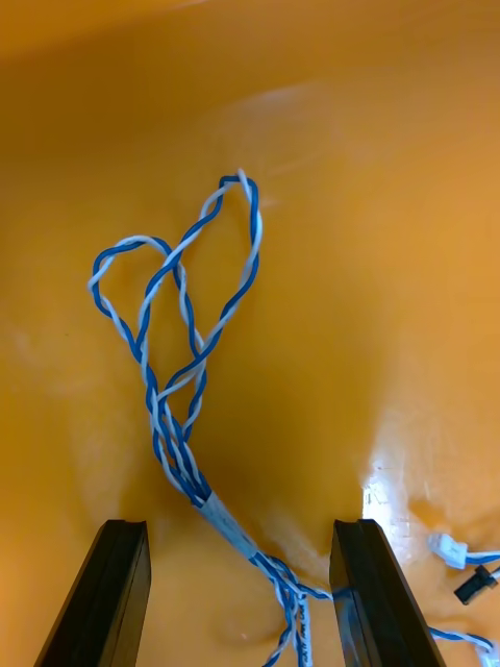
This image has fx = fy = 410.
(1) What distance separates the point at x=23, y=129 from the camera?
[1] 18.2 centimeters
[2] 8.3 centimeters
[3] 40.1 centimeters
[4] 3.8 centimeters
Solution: 2
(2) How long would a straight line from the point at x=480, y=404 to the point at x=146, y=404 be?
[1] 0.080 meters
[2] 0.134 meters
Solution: 1
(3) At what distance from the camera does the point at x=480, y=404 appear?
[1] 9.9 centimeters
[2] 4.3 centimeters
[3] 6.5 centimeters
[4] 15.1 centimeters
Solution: 1
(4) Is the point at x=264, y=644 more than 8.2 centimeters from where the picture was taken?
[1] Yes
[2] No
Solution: 1
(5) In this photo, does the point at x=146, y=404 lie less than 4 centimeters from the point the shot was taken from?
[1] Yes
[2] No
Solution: 2
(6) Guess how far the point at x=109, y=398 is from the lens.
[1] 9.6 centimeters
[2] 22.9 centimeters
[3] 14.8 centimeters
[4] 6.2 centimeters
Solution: 1
